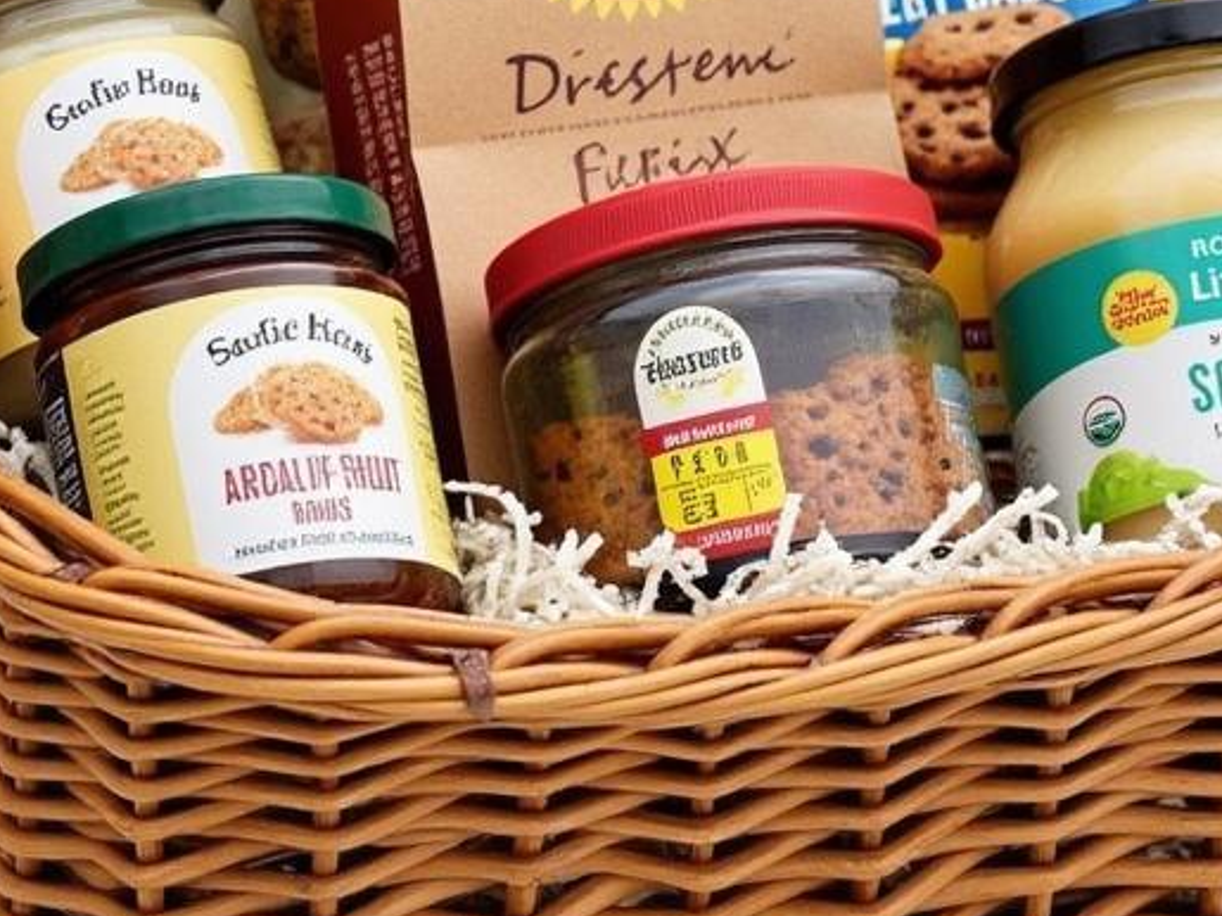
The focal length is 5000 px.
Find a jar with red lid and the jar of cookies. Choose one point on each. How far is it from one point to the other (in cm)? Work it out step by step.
Jar with red lid: pixel (736, 369), depth ≈ 105.0 cm
Jar of cookies: pixel (62, 98), depth ≈ 110.6 cm
Difference in the image plane ≈ 15.5 cm
Depth difference = 110.6 - 105.0 = 5.6 cm
Total distance = √(difference in the image plane² + depth difference²) = √(15.5² + 5.6²) = 16.5 cm
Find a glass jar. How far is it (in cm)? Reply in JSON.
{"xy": [1206, 266], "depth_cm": 106.2}
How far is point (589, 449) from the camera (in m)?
1.064
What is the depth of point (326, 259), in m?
1.051
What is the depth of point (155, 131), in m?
1.103
